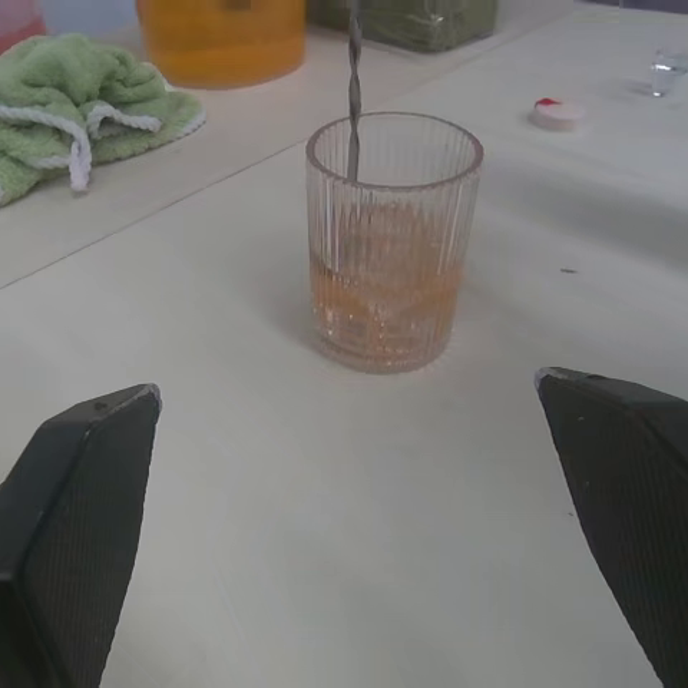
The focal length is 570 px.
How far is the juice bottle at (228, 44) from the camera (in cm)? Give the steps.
True span ~ 14.9 cm
Edges: (145, 44), (303, 44)
Span in the image = 303 - 145 = 158 px
Distance from the camera = focal length * true span / span in the image = 570 * 14.9 / 158 = 53.8 cm
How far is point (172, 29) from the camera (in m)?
0.499
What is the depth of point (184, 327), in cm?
28.9
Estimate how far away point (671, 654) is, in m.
0.067
